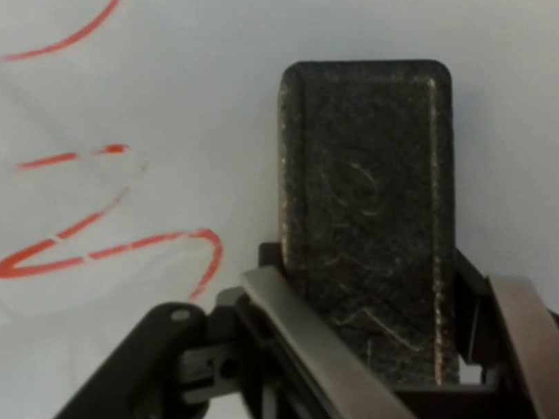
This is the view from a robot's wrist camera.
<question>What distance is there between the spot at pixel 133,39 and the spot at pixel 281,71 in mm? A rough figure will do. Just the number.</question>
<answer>56</answer>
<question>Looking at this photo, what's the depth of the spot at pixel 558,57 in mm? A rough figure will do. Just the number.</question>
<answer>188</answer>
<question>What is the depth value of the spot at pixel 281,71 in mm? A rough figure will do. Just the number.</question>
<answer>184</answer>
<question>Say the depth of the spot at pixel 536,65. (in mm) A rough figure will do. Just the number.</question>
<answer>187</answer>
